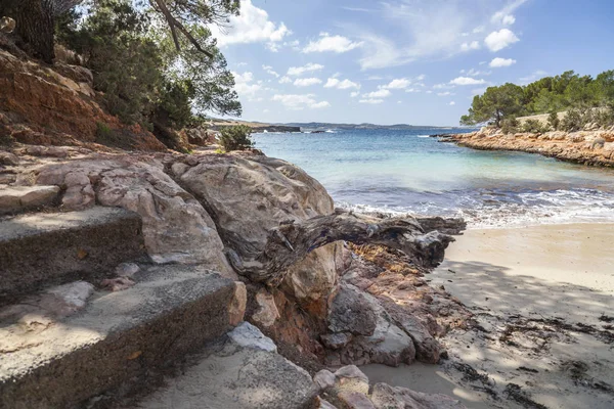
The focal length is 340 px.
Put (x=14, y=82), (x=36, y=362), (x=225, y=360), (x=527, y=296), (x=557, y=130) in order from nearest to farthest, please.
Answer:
(x=36, y=362) → (x=225, y=360) → (x=14, y=82) → (x=527, y=296) → (x=557, y=130)

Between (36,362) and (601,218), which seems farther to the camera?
(601,218)

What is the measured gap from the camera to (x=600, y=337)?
3.47 metres

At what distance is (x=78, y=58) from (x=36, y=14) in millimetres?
1417

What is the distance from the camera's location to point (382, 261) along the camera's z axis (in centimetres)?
547

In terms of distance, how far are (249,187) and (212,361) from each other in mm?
1668

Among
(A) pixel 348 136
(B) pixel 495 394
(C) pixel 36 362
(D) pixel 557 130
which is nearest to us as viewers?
(C) pixel 36 362

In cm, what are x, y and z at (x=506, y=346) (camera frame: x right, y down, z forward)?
(201, 143, 341)

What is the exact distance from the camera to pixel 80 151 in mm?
2980

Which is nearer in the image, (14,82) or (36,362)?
(36,362)

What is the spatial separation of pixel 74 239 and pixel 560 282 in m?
5.77

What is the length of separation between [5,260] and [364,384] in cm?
205

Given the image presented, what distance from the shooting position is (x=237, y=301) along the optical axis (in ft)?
5.87

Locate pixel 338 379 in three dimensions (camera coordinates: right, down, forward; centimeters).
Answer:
(20, 112, 217)

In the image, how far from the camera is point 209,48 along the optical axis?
11180 millimetres

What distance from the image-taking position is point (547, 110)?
167ft

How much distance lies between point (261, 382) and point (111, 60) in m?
7.10

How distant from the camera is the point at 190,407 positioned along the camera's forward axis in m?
1.20

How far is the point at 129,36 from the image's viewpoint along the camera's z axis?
718cm

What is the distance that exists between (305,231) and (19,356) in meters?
1.76

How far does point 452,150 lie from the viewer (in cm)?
3431

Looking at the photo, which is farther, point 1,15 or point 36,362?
point 1,15

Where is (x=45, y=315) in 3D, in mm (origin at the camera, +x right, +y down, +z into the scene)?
(-1032, 438, 1337)
